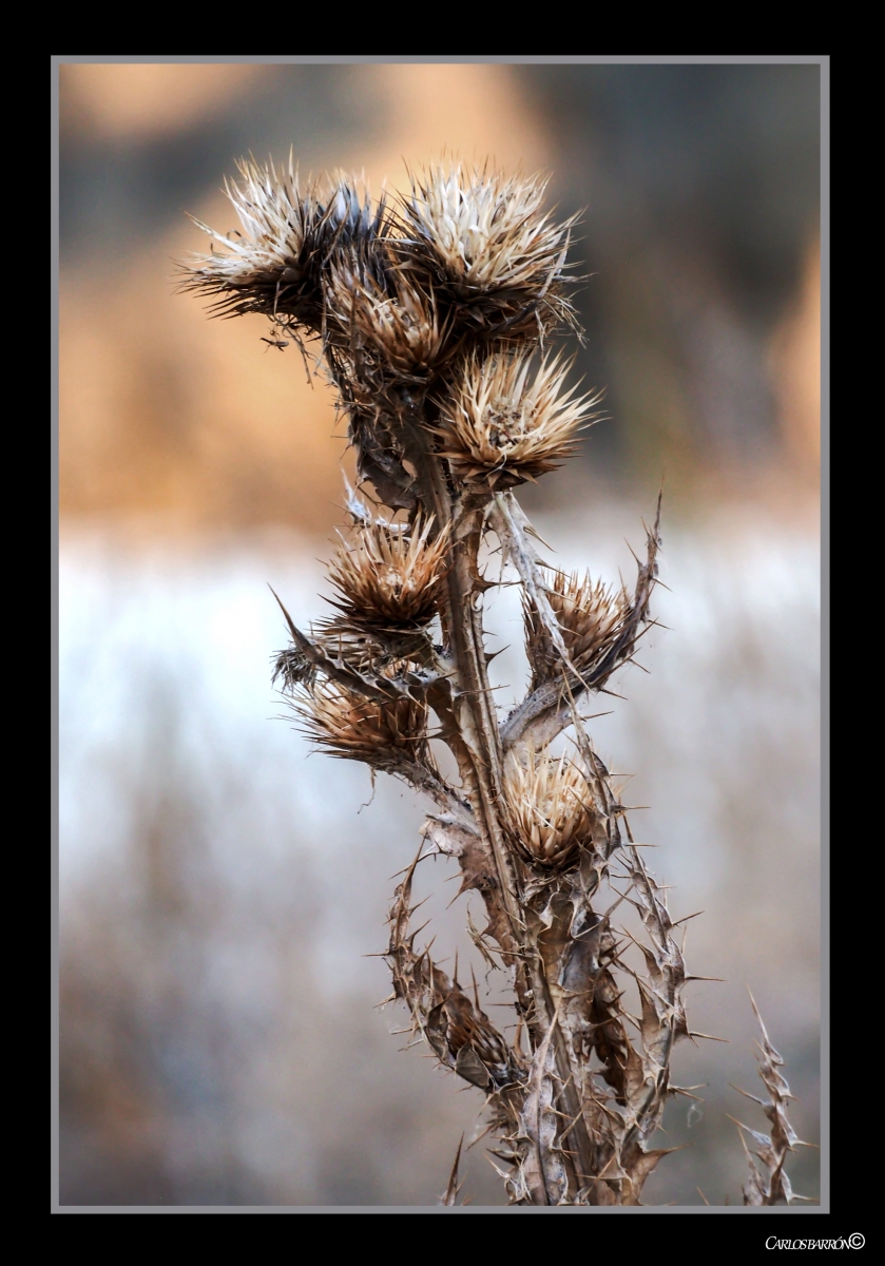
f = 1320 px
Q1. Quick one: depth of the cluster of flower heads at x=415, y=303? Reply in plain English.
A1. About 26.7 cm from the camera.

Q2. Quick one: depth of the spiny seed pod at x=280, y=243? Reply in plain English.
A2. About 27.7 cm from the camera.

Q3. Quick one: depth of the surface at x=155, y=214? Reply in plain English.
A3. About 37.4 cm from the camera.

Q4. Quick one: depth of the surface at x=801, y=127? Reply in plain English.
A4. About 34.2 cm from the camera.

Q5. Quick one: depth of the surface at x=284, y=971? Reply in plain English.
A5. About 38.6 cm from the camera.

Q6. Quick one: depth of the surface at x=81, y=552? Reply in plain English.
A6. About 38.2 cm from the camera.

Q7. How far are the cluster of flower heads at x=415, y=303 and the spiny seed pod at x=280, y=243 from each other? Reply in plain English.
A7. I'd say 3.4 cm.

